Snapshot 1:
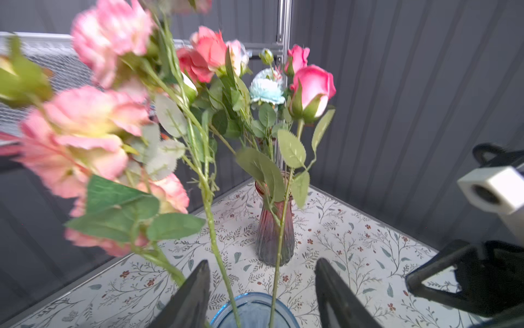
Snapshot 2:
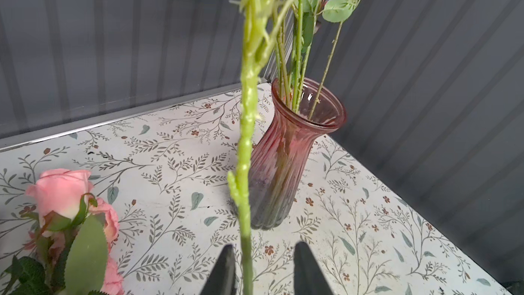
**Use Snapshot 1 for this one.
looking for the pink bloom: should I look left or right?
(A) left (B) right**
A

